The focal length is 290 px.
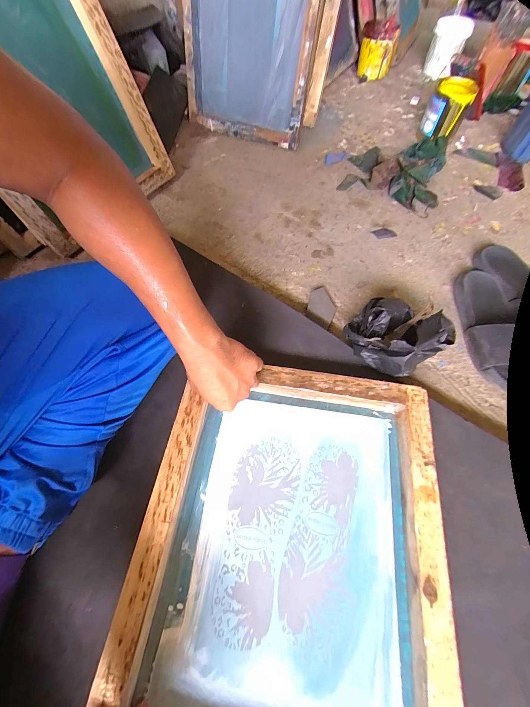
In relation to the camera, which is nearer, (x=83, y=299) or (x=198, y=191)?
(x=83, y=299)

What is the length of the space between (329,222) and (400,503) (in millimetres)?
636

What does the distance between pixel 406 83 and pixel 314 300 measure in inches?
38.84

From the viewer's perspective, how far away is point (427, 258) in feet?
2.21

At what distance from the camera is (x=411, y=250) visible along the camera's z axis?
2.255 ft

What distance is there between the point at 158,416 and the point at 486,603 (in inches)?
20.27

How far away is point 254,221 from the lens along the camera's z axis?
734 mm

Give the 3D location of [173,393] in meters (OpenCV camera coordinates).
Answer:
(-0.160, 0.069, 0.510)

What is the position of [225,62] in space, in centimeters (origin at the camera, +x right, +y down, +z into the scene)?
(-11.4, -82.8, 83.0)

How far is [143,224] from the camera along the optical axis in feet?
1.01

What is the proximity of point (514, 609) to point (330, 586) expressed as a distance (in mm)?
225

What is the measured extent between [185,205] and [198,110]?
0.34 metres

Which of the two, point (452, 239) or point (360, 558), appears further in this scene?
point (452, 239)

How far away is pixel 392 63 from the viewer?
40.33 inches

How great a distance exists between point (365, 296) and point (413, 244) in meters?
0.20

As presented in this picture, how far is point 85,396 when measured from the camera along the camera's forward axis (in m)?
0.39

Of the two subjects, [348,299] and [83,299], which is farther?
[348,299]

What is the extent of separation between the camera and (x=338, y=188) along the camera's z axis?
790mm

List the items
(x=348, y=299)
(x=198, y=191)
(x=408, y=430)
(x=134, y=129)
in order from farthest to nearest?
(x=198, y=191), (x=134, y=129), (x=348, y=299), (x=408, y=430)

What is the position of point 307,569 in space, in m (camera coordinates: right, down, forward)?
(0.055, 0.281, 0.378)

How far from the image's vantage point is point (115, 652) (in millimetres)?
310

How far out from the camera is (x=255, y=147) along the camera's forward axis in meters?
0.87

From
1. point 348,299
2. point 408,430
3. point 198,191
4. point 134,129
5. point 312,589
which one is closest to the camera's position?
point 312,589
